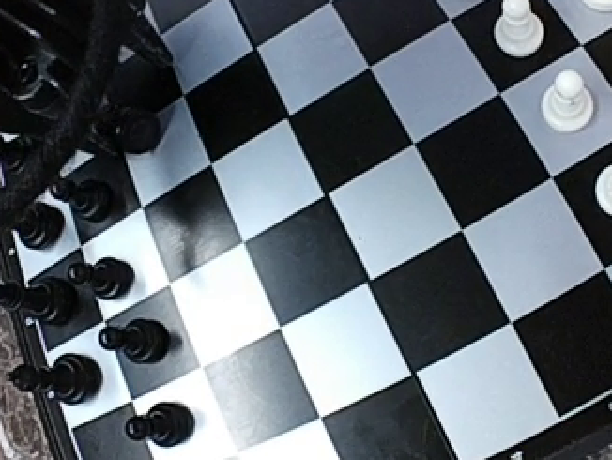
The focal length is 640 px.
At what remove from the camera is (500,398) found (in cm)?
17.7

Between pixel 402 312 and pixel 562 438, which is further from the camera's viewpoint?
pixel 402 312

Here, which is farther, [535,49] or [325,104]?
[325,104]

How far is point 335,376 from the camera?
0.643 feet

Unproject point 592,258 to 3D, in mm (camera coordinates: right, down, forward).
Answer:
(83, 9, 175)

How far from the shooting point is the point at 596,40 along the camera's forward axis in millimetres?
184

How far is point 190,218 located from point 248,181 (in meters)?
0.03

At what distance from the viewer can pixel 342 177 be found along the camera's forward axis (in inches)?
8.13

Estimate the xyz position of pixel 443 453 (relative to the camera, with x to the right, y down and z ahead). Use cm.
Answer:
(4.0, 6.6, 18.0)

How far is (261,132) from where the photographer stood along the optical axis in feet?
0.72

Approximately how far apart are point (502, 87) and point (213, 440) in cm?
14.8

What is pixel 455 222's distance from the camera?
191 millimetres

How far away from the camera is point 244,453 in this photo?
20.1 cm

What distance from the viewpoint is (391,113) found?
0.20m

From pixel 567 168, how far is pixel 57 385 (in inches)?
7.36

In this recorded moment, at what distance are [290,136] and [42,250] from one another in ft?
0.37

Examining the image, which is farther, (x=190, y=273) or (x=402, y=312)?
(x=190, y=273)

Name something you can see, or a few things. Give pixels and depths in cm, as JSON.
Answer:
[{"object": "board", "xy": [359, 194], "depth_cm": 20.3}]
